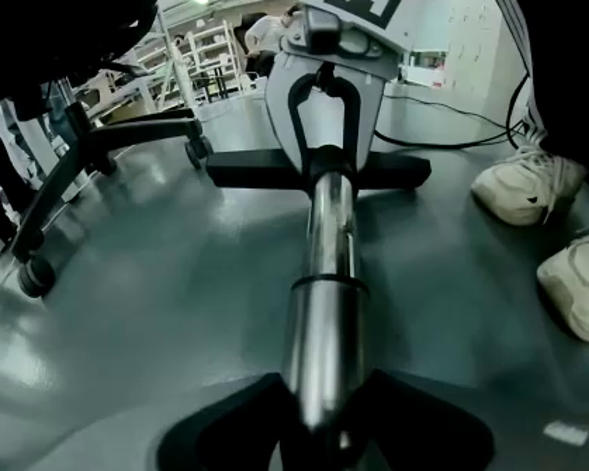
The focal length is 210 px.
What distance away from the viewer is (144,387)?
13.2 centimetres

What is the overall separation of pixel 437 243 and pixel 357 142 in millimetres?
132

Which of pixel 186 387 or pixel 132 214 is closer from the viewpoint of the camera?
pixel 186 387

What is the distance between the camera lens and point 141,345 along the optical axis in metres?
0.16

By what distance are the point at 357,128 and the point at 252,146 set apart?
312 mm

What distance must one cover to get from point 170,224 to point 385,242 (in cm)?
28.6

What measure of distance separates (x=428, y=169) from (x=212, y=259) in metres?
0.28

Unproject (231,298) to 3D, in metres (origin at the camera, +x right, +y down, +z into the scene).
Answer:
(-0.059, 0.056, 0.185)

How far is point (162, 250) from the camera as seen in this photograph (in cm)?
25.3

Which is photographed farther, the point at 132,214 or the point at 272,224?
the point at 132,214

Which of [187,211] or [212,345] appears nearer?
[212,345]

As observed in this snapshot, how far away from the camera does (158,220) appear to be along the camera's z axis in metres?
0.31

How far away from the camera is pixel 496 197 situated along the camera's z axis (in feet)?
0.67

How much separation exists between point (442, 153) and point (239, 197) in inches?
13.81

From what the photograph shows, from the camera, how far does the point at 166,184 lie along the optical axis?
0.40 metres

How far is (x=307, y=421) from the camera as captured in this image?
0.06m

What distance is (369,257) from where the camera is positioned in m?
0.19

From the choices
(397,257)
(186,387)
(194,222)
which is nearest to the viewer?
(186,387)

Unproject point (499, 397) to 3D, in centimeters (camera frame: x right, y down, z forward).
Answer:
(14.5, 10.9, 8.1)

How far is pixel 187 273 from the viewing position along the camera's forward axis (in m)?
0.22

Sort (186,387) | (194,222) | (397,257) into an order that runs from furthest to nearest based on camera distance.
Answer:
1. (194,222)
2. (397,257)
3. (186,387)

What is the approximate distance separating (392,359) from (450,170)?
0.31 m

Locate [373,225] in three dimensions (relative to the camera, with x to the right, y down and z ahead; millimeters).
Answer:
(85, -12, 222)
